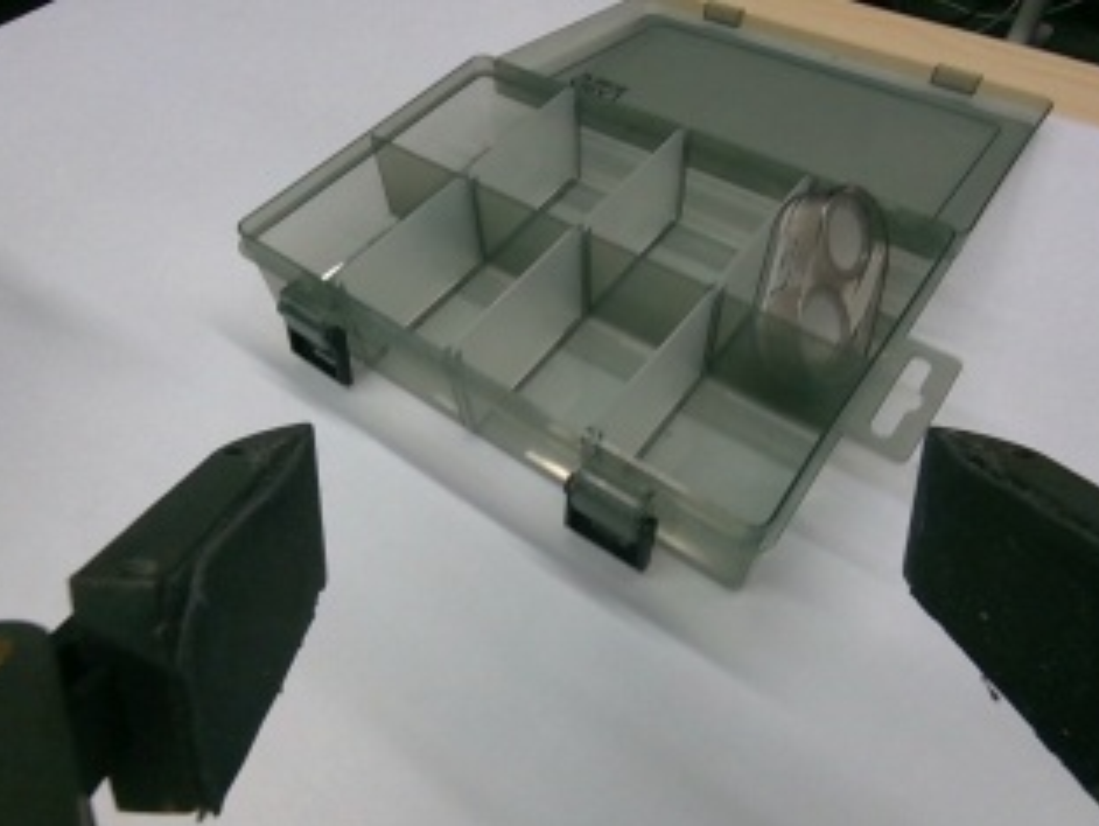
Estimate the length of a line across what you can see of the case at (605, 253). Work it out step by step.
Physical size ≈ 21.4 cm
Edges: (333, 161), (957, 372)
Size in pixels = sqrt((957 - 333)^2 + (372 - 161)^2) = 659 px
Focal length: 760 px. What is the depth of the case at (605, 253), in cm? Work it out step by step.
Depth = focal length * physical size / size in pixels = 760 * 21.4 / 659 = 24.7 cm
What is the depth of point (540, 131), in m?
0.286
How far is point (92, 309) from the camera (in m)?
0.290
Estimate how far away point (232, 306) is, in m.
0.288
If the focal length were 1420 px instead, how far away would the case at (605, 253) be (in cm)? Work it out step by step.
Depth = focal length * physical size / size in pixels = 1420 * 21.4 / 659 = 46.1 cm
